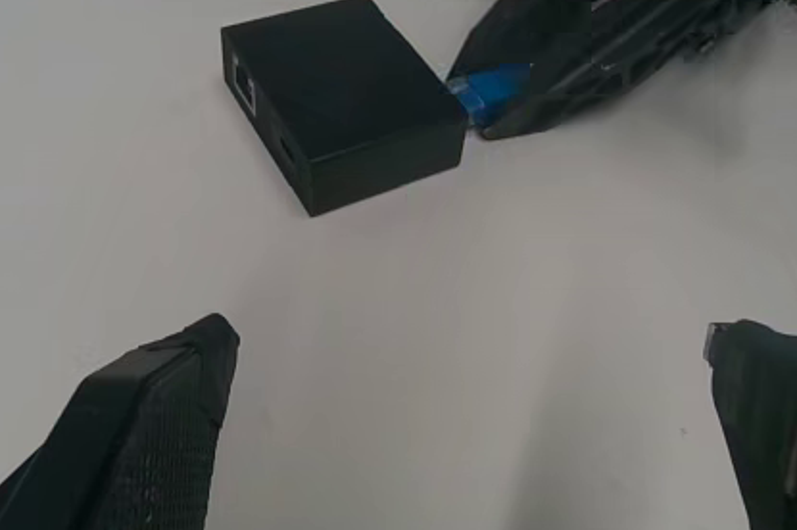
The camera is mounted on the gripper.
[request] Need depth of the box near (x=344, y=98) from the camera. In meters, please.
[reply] The camera is 0.189 meters from the box near (x=344, y=98).
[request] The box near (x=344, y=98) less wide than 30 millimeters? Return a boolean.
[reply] false
